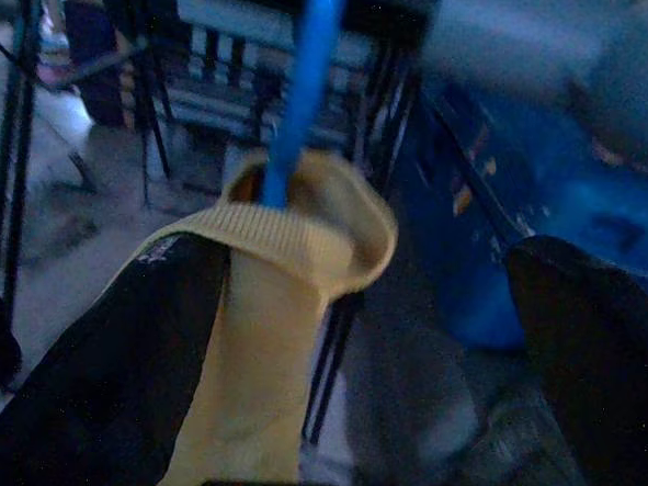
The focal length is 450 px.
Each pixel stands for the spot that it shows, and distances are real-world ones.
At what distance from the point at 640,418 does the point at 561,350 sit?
0.020 metres

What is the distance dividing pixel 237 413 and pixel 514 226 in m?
0.444

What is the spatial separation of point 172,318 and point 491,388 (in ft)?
1.733

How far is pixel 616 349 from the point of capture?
66 millimetres

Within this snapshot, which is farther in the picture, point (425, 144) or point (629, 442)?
point (425, 144)

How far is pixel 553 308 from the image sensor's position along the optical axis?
0.084 meters

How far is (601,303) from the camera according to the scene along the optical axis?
0.230 ft

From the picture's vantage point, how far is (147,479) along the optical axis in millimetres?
67

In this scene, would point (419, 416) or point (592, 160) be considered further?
point (419, 416)

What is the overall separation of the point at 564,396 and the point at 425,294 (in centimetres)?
58.9

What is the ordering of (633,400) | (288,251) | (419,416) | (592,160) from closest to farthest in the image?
(633,400)
(288,251)
(592,160)
(419,416)

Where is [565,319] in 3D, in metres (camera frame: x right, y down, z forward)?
(0.044, 0.014, 0.080)

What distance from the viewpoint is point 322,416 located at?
795 millimetres

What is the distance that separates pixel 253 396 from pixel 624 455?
0.073 metres

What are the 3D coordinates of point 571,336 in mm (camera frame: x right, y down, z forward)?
(44, 17, 78)

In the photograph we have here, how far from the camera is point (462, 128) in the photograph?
2.035 feet

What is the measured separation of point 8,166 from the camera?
0.731m

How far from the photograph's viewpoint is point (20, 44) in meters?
0.661

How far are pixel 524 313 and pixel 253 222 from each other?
6.2cm

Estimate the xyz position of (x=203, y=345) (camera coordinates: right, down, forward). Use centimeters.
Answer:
(-2.2, 1.9, 8.2)

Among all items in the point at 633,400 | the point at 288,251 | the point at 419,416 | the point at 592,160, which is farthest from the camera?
the point at 419,416

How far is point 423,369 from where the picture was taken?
0.620 metres
